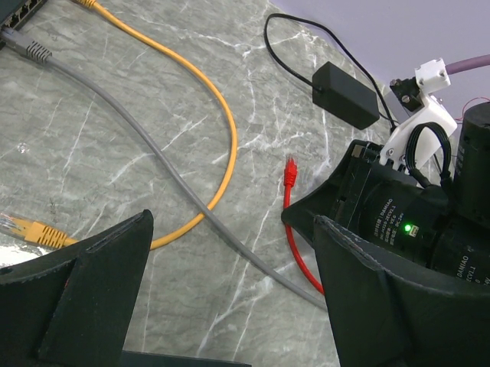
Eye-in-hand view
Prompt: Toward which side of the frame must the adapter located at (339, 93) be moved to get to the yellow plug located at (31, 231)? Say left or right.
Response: left

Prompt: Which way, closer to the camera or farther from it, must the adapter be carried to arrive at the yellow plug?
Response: closer

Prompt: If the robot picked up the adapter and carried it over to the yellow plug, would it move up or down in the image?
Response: down

